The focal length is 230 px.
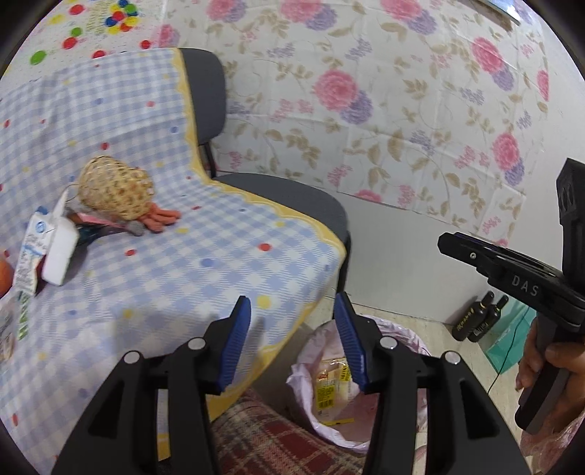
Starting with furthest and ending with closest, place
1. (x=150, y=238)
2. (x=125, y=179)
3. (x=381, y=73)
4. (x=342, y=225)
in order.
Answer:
(x=381, y=73) → (x=342, y=225) → (x=150, y=238) → (x=125, y=179)

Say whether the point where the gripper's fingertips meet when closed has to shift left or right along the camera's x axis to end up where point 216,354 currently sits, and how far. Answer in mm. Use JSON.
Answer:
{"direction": "left", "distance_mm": 27}

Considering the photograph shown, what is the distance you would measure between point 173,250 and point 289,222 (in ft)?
0.545

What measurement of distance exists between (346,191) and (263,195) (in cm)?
28.8

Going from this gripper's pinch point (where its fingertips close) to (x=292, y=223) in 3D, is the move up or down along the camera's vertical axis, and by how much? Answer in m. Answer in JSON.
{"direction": "up", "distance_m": 0.069}

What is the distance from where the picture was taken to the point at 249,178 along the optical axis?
0.472 metres

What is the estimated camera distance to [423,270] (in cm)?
64.7

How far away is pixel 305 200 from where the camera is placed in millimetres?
389

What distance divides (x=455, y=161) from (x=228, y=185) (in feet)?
1.856

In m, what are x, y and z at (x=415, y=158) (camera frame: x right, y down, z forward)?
(0.317, -0.226, 0.482)

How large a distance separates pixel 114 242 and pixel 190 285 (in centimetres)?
16.4

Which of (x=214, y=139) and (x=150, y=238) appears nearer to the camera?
(x=150, y=238)

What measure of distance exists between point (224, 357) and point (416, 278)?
0.748 meters

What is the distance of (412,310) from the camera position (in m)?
0.748

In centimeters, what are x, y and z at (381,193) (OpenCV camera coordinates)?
(24.3, -14.4, 56.6)

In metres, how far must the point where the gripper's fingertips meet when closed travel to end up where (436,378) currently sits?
0.090

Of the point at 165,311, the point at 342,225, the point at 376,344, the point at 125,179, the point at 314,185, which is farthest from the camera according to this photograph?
the point at 314,185

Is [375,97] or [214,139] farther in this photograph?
[214,139]

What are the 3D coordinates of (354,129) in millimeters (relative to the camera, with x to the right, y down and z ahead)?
(158, -295, 496)

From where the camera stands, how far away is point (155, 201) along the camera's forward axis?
38.2cm

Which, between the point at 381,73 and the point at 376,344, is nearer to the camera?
the point at 376,344

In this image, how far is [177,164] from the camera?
0.435m

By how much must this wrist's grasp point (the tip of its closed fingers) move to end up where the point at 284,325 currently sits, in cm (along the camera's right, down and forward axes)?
(-0.8, 5.1, 10.7)

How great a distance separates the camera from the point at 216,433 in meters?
0.197

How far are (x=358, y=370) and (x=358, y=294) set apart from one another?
759mm

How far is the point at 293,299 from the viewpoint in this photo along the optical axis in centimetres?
24.4

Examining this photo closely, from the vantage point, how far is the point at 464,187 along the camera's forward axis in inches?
18.47
